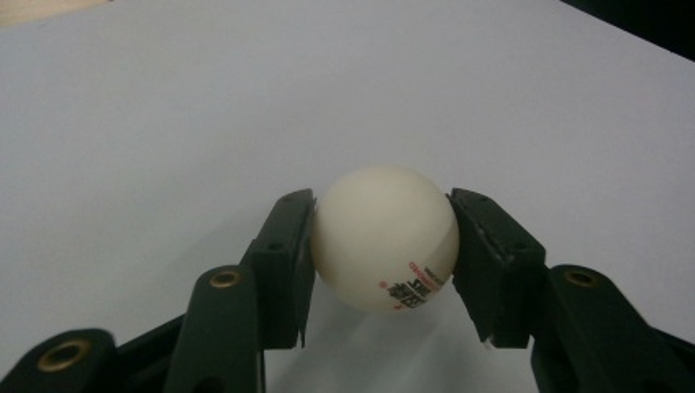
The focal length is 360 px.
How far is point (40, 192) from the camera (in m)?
0.132
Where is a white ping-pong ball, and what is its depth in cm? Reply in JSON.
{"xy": [382, 238], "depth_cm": 7.0}
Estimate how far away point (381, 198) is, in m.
0.072
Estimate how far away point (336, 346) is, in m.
0.114
